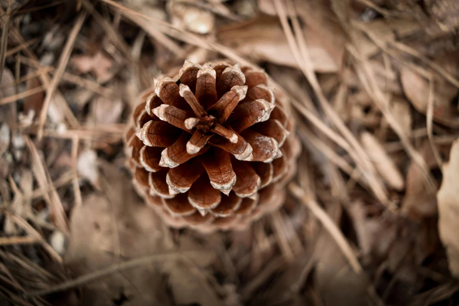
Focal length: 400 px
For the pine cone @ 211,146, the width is 2.5 in.
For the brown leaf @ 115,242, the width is 2.5 in.
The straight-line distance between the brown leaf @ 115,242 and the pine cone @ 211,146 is 2.6 in.
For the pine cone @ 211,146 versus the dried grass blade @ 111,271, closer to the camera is the pine cone.
